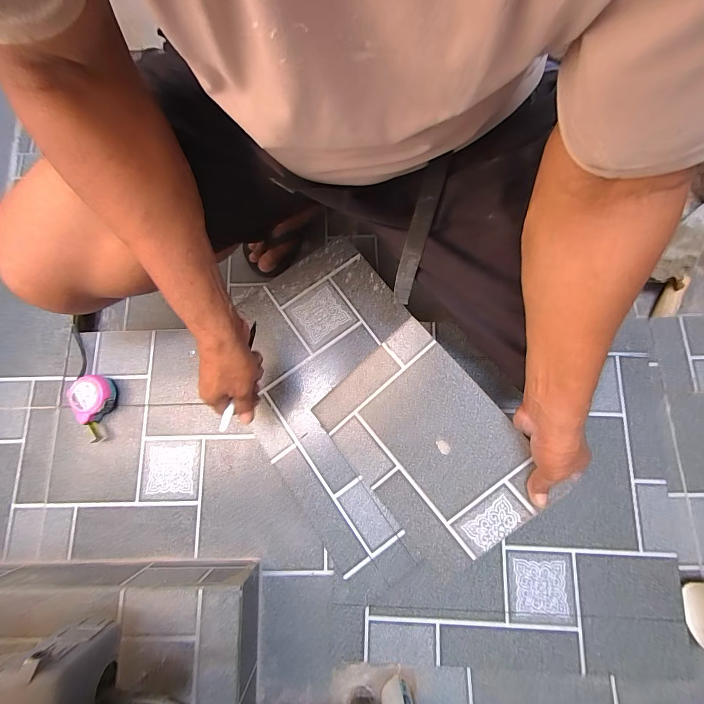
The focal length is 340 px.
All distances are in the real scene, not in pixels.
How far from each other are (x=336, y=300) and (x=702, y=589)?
2.181 ft

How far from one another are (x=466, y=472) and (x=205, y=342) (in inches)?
14.78

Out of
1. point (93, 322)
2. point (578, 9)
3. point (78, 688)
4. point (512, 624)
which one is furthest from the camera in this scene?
point (93, 322)

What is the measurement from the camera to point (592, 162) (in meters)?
0.230

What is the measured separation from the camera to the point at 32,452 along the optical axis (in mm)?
554

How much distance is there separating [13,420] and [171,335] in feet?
0.947

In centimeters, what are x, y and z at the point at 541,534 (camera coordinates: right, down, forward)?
(28.0, 26.9, 49.6)

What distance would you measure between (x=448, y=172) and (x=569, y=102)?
16.7cm

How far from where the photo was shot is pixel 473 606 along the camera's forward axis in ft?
1.591

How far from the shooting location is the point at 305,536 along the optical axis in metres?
0.517

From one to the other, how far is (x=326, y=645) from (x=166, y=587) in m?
0.241

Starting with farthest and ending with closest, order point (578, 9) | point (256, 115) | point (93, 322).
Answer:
point (93, 322) > point (256, 115) > point (578, 9)

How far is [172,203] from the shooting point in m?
0.315

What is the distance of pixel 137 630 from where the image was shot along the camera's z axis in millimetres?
419

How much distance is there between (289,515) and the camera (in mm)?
522

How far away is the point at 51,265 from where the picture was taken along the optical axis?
0.366 meters

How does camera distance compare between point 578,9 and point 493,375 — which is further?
point 493,375

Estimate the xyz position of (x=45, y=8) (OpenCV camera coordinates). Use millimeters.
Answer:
(-175, -196, 192)

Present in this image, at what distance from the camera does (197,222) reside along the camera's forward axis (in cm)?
34.2

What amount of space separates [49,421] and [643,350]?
99.6 cm

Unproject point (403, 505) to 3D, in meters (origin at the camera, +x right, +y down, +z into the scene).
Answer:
(0.074, 0.220, 0.483)

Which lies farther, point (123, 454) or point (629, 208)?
point (123, 454)
